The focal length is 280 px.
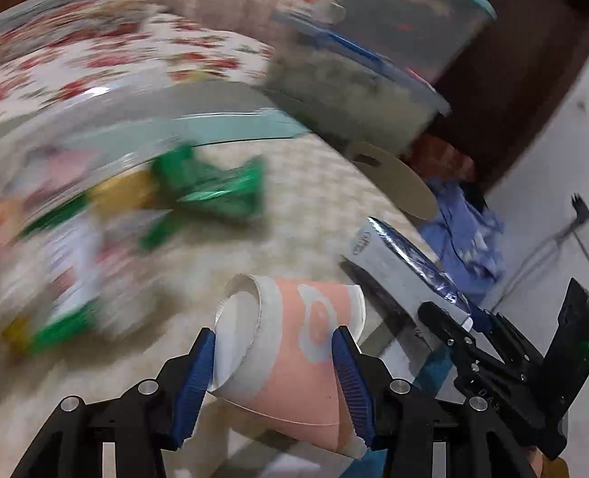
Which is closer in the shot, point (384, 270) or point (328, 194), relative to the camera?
point (384, 270)

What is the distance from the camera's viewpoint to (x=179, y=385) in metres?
0.07

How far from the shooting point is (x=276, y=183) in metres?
0.32

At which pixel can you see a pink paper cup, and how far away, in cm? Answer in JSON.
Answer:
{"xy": [296, 362], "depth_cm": 9.7}

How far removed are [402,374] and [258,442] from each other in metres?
0.14

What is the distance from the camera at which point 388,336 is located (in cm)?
23.7

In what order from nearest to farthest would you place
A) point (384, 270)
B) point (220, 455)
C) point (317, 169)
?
point (220, 455) < point (384, 270) < point (317, 169)

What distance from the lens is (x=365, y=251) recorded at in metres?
0.24

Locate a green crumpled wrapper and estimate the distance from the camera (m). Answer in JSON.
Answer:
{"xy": [215, 187], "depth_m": 0.201}

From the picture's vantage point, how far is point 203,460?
0.376 feet

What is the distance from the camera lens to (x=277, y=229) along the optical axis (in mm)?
265

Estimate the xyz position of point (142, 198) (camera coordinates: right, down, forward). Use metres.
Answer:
(-0.116, -0.034, 0.191)

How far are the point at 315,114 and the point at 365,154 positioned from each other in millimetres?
169

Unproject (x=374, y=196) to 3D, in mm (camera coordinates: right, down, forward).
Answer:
(116, -63, 390)

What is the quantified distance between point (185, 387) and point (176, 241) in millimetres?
157

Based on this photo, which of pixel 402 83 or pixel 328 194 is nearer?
pixel 328 194

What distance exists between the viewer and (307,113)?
640 millimetres

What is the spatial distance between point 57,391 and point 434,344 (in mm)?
275

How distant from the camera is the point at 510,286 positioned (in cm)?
65.5
